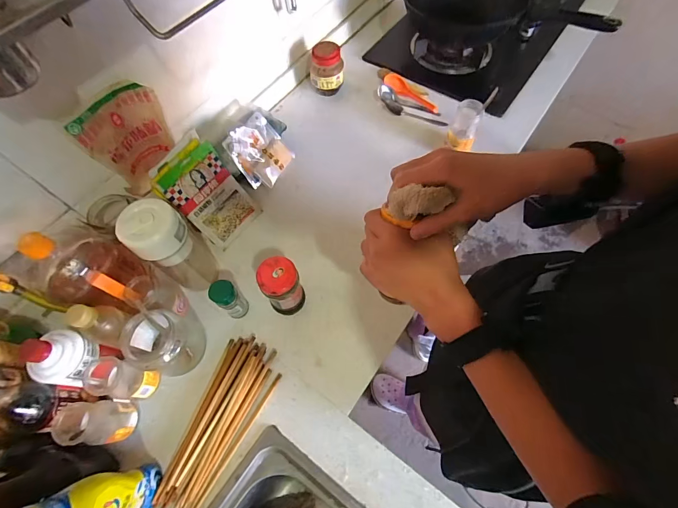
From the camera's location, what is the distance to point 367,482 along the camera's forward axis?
53.2cm

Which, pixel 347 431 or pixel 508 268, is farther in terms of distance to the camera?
pixel 347 431

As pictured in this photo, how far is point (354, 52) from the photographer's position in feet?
3.184

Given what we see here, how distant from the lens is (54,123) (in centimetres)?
53.3

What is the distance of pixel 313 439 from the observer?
557 mm

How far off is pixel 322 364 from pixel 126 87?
58.2 cm

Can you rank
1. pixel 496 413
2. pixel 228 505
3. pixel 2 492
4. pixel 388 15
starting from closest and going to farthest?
pixel 496 413
pixel 2 492
pixel 228 505
pixel 388 15

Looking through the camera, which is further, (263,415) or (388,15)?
(388,15)

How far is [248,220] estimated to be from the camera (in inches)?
29.03

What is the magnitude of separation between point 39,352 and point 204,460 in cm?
29.0

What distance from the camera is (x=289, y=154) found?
820 millimetres

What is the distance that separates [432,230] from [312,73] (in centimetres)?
72.4

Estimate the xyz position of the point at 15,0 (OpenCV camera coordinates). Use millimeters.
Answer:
(-350, -274, 363)

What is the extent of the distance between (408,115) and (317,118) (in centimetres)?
23.7

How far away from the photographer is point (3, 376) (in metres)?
0.480

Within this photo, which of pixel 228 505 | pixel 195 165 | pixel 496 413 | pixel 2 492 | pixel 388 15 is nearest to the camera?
pixel 496 413

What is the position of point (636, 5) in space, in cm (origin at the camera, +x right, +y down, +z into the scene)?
(99.8, -83.3, 112.7)

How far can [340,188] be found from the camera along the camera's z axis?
2.655 feet

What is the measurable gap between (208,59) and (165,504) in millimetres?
810

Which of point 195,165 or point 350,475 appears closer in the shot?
point 350,475

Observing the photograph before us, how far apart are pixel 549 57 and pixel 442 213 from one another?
2.984ft

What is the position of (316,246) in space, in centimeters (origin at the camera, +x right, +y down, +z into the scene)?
(-4.9, -1.5, 71.8)

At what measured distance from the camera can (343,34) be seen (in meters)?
0.995
